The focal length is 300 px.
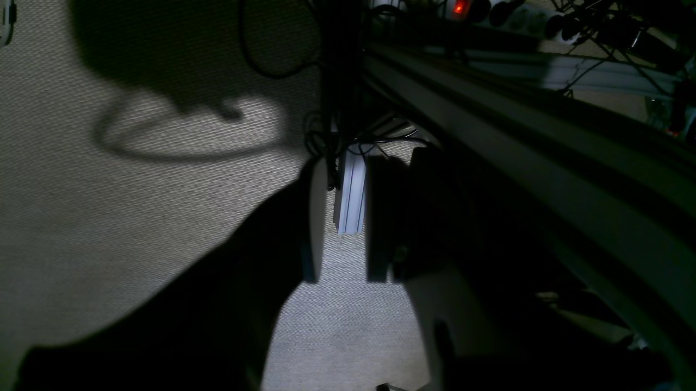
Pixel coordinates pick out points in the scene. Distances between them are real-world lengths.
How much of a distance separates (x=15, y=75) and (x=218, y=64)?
0.322 meters

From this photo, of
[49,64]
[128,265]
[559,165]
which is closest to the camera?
[559,165]

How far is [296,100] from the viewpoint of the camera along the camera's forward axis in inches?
21.53

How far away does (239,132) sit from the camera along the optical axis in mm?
565

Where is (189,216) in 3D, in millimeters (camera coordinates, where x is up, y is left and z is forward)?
(-39, 359, 643)

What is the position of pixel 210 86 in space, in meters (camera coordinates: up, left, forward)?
(0.198, 0.252, 0.516)

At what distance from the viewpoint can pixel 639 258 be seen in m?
0.108

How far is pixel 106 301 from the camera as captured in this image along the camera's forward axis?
735 mm

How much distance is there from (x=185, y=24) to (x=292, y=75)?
17.8 cm

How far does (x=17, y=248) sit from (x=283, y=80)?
69.5 centimetres

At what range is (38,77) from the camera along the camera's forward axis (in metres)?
0.473

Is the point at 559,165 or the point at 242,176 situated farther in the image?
the point at 242,176

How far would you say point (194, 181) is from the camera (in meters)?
0.603

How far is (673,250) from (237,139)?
59.3 centimetres

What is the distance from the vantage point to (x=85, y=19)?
1.454 ft

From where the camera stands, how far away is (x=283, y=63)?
20.43 inches

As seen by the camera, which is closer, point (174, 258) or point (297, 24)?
point (297, 24)

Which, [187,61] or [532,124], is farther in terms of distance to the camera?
[187,61]

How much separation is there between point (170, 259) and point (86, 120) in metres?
0.338

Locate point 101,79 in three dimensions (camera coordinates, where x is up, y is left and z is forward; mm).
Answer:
(200, 421, 487)

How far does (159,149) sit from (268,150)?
203 mm

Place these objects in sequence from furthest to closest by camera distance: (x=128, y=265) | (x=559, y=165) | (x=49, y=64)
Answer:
(x=128, y=265) > (x=49, y=64) > (x=559, y=165)

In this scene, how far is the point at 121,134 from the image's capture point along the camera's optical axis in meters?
0.537
